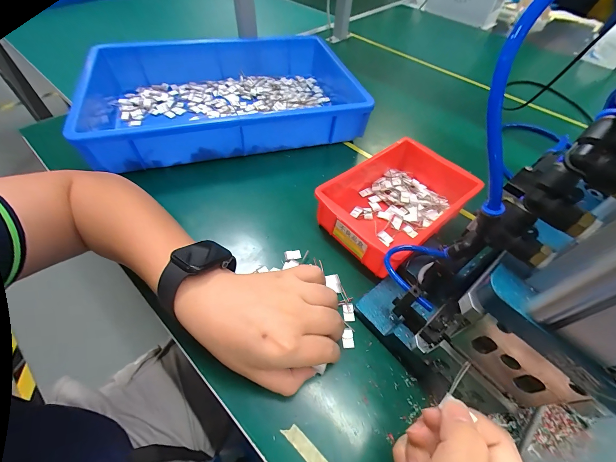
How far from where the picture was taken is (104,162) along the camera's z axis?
1.319 feet

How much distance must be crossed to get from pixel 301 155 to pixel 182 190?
0.197m

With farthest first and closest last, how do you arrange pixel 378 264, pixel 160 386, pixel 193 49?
pixel 193 49, pixel 160 386, pixel 378 264

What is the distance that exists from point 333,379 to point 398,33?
133.0 cm

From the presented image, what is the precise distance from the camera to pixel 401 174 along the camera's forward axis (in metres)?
0.437

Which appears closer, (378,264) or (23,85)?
(378,264)

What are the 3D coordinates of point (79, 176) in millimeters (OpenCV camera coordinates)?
(-242, -58, 294)

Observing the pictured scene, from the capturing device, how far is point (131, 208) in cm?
28.4

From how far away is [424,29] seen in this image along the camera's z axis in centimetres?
108.0

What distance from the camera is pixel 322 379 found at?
27.3 cm

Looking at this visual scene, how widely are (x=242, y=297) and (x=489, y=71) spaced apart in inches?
50.83

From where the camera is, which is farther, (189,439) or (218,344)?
(189,439)

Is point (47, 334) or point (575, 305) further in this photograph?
point (47, 334)

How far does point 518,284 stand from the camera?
0.149 metres

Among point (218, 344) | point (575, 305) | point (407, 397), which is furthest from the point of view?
point (407, 397)

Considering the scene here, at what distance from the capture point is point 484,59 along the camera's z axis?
1.028 meters

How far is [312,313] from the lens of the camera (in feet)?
0.772

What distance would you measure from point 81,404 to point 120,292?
66.6cm

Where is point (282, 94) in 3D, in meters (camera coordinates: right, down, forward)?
(-0.051, -0.275, 0.558)

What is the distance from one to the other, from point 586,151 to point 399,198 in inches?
11.86

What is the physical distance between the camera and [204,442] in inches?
17.34

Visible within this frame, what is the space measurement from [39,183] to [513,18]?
4.745ft

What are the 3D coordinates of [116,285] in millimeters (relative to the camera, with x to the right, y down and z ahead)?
(-662, 190, 959)
